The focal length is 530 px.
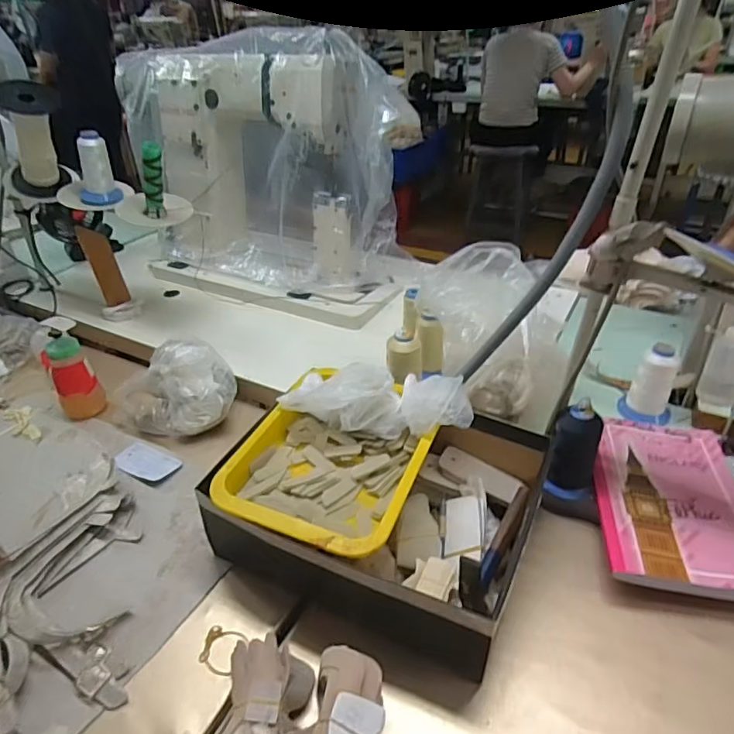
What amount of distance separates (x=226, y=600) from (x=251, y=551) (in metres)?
0.06

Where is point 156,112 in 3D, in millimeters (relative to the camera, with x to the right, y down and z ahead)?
(-423, -510, 1057)

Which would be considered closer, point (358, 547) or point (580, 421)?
point (358, 547)

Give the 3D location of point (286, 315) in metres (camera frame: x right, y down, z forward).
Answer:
(-0.147, -0.094, 0.965)

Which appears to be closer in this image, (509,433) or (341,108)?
(509,433)

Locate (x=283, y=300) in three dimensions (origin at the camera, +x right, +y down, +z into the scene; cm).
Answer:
(-16.0, -12.7, 101.1)

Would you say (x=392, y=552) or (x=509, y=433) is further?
(x=509, y=433)

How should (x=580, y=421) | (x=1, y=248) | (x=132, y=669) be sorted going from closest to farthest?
(x=132, y=669), (x=580, y=421), (x=1, y=248)

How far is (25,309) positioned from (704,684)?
126.8cm

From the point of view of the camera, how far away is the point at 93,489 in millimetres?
669

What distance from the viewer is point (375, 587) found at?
480mm

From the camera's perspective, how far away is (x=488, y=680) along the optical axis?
1.647ft

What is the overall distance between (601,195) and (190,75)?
0.82m

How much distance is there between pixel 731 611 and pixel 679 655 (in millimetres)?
85

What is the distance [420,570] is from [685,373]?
1.689ft

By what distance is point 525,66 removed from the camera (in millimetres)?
2405

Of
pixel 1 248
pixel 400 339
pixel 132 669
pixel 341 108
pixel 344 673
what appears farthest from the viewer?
pixel 1 248

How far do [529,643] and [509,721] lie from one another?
0.252 feet

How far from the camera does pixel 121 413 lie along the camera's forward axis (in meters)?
0.80

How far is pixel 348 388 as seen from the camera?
23.98 inches

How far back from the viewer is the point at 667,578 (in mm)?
529

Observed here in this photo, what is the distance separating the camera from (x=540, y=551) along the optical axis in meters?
0.60

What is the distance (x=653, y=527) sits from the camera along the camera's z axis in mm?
574
